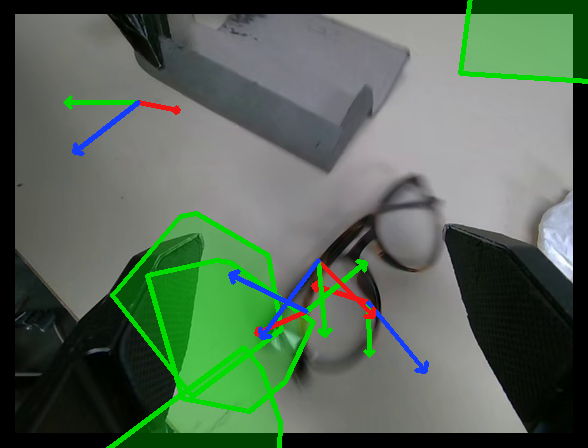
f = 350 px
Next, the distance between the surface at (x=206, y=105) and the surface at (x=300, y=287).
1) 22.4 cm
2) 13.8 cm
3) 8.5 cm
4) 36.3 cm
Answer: 2)
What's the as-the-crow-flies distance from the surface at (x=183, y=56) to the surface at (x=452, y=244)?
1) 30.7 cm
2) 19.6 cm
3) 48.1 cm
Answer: 2)
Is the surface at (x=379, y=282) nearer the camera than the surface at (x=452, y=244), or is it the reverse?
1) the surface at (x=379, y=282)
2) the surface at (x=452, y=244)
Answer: 2)
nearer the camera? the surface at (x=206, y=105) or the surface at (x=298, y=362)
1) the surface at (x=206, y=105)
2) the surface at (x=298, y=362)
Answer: 2)
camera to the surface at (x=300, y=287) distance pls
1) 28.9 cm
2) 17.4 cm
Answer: 2)
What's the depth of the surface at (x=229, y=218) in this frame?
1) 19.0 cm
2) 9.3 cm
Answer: 1)
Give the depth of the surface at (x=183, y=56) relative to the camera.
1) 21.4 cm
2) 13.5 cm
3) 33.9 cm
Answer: 1)
